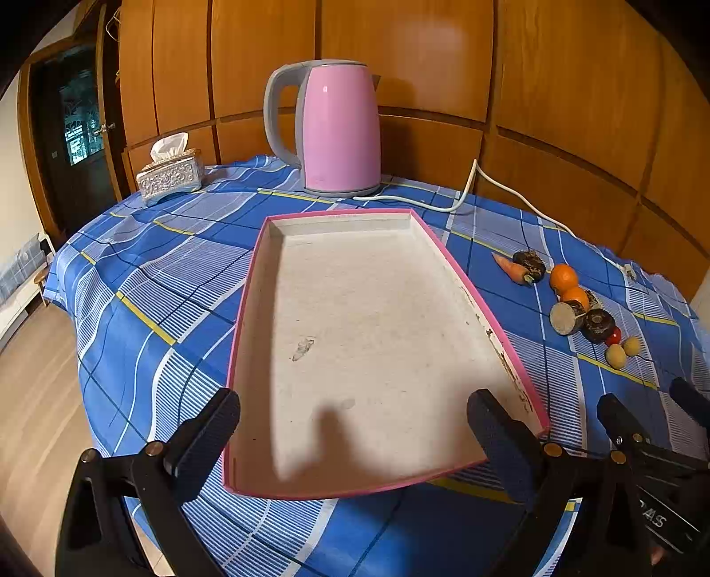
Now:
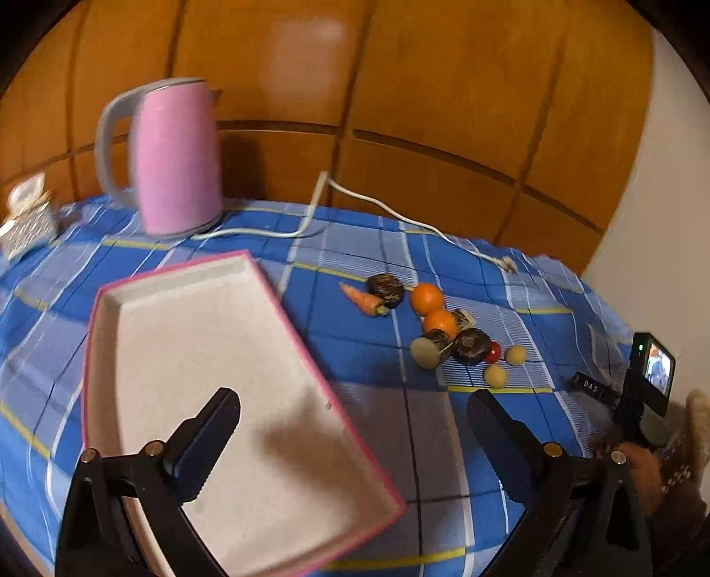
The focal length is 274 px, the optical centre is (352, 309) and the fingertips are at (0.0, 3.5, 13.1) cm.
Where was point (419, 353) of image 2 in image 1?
[558, 317]
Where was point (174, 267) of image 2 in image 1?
[344, 212]
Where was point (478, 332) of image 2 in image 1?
[605, 312]
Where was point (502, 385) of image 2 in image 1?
[620, 366]
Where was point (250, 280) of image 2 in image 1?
[416, 234]
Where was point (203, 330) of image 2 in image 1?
[372, 265]
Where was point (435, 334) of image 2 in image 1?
[572, 303]
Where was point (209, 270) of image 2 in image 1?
[376, 221]
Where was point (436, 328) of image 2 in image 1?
[573, 299]
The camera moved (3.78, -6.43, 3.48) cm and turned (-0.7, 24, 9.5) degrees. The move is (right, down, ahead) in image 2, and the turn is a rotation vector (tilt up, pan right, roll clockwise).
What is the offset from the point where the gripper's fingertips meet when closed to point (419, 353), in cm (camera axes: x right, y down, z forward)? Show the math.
Match in image 1: (558, 317)
Lens distortion: too large to triangulate
Estimated depth ≈ 25.6 cm
Right of the camera ≈ 6.5 cm
Down from the camera ≈ 4.2 cm
Offset = (right, down, depth) - fingertips = (6.5, 4.2, 25.6) - (0.0, 3.5, 13.1) = (6.5, 0.7, 12.5) cm
Between the fingers? no
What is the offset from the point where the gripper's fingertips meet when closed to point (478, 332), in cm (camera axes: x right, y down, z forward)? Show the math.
Match in image 1: (605, 312)
Lens distortion: too large to triangulate
Estimated depth ≈ 27.6 cm
Right of the camera ≈ 13.8 cm
Down from the camera ≈ 2.5 cm
Offset = (right, down, depth) - fingertips = (13.8, 2.5, 27.6) - (0.0, 3.5, 13.1) = (13.8, -1.0, 14.5) cm
Between the fingers? no
